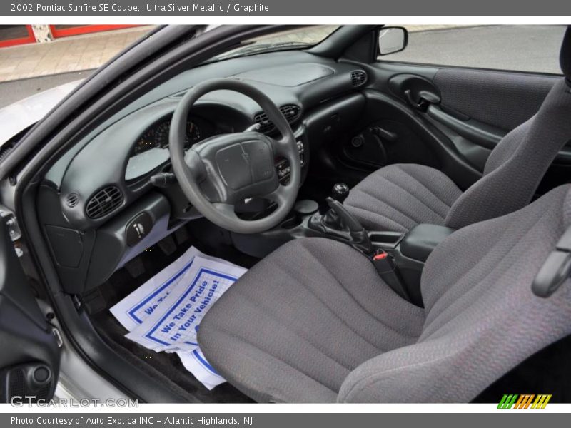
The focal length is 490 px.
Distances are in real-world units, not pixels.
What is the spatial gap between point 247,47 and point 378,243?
121 centimetres

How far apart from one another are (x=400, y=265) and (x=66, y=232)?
0.98 metres

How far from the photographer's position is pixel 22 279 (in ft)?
4.26

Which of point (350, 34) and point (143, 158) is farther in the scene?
point (350, 34)

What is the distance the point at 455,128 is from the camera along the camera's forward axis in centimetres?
226

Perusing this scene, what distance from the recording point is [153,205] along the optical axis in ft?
4.98

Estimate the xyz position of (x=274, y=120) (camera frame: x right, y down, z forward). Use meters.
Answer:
(-0.03, -0.29, 1.54)

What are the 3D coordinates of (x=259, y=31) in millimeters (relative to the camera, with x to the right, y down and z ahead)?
(-49, -345, 922)

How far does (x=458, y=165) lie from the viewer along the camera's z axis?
2.24 m

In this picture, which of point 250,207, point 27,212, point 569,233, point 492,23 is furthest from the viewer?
point 250,207

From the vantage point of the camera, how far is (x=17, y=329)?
48.3 inches

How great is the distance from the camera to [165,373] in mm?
1664

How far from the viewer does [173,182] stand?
1.45 meters

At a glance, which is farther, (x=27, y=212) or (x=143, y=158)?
(x=143, y=158)

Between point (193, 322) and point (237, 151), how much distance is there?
74cm

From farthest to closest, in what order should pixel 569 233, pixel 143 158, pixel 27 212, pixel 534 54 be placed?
pixel 534 54
pixel 143 158
pixel 27 212
pixel 569 233

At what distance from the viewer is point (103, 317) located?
1.87 meters

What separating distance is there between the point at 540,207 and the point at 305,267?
2.44 feet

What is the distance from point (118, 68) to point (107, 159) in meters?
0.42

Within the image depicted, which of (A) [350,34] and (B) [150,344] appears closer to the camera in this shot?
(B) [150,344]

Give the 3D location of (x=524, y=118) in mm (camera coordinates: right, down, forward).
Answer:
(1012, -404, 2070)

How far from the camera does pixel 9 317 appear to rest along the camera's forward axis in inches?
47.4

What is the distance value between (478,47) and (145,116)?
240 cm
